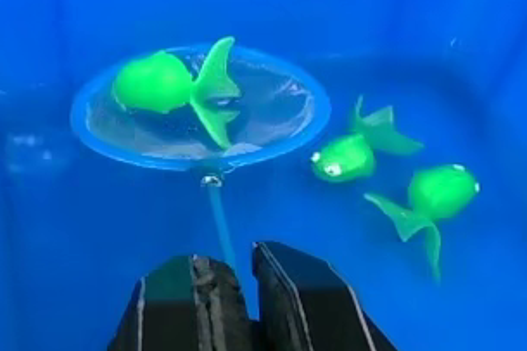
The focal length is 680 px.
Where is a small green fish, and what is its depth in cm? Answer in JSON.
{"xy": [441, 189], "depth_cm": 21.1}
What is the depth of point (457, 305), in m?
0.20
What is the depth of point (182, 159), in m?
0.20
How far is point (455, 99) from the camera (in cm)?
24.9
